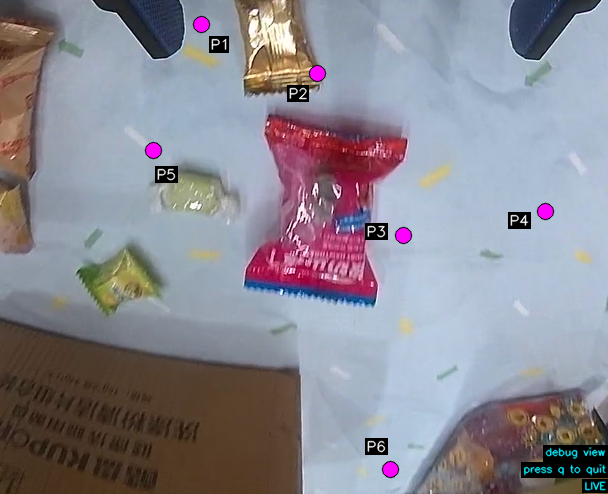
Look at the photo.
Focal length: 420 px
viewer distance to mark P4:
7.3 inches
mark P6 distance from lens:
12.9 inches
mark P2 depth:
5.9 inches
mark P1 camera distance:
5.6 inches
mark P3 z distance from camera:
7.6 inches
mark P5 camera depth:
6.8 inches
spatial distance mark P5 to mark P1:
2.3 inches
